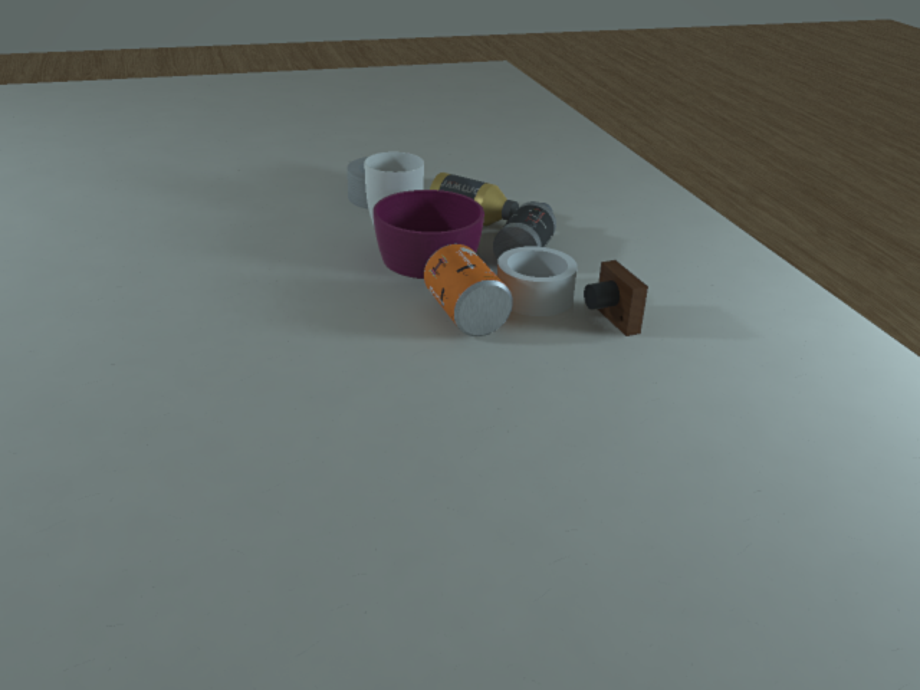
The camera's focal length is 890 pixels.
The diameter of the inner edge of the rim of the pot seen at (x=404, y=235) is 5.5 inches.
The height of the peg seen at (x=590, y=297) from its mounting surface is 1.2 inches.
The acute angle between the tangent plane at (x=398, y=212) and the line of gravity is 7 degrees.
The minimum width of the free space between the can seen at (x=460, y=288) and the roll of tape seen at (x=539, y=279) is 0.6 inches.
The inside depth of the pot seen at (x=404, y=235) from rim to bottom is 2.7 inches.
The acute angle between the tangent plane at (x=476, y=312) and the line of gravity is 0 degrees.
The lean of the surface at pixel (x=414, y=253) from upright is 9 degrees.
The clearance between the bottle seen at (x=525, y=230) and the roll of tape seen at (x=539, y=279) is 0.6 inches.
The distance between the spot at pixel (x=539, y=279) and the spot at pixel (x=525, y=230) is 4.6 inches.
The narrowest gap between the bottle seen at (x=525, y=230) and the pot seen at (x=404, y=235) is 0.7 inches.
